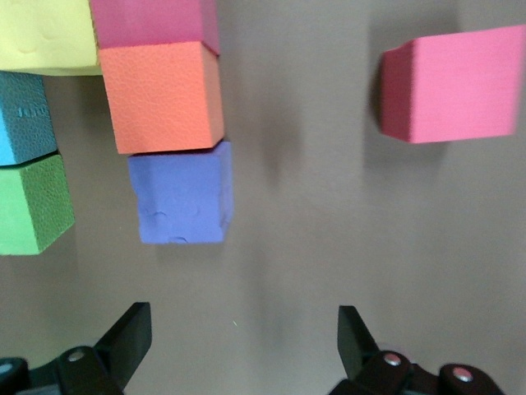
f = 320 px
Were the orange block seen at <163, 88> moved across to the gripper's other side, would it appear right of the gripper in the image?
Yes

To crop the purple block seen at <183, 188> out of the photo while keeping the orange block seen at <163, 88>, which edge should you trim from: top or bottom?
Bottom

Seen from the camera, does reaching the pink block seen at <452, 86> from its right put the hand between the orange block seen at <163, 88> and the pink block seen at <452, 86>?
No

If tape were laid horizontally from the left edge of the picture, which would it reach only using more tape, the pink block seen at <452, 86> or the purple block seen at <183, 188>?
The pink block

